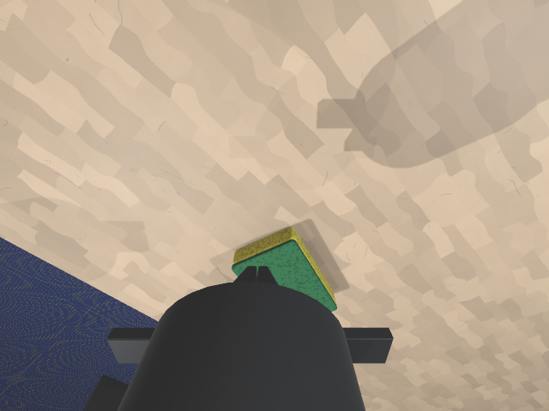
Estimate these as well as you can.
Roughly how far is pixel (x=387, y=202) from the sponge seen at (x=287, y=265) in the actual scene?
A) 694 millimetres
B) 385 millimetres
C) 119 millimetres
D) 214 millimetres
C)
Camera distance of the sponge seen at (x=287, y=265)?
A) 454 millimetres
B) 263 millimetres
B)
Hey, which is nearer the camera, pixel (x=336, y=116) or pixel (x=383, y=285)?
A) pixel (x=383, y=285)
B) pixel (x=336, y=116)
B)
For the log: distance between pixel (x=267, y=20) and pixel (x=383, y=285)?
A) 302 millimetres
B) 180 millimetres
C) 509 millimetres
A)
